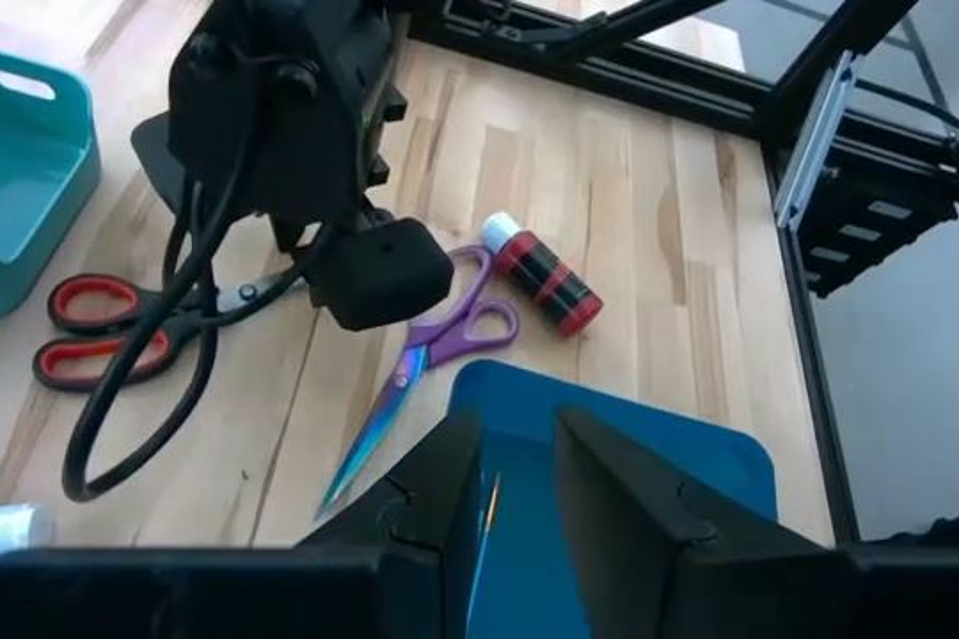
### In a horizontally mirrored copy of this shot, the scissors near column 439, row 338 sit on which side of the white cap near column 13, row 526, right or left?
left

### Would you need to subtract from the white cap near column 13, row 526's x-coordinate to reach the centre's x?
no

